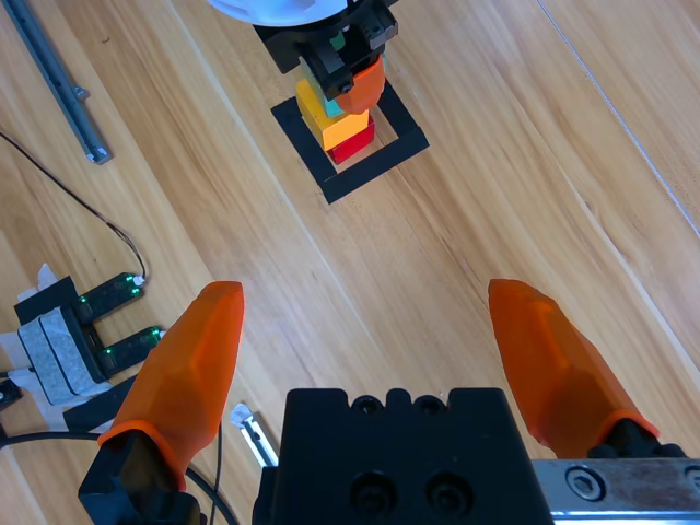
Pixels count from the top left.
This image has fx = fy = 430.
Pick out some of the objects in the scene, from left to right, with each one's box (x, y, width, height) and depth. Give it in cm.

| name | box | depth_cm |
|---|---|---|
| black square frame | [271, 80, 158, 125] | 37.5 |
| yellow block | [296, 79, 73, 72] | 30.8 |
| red block | [327, 116, 48, 48] | 35.4 |

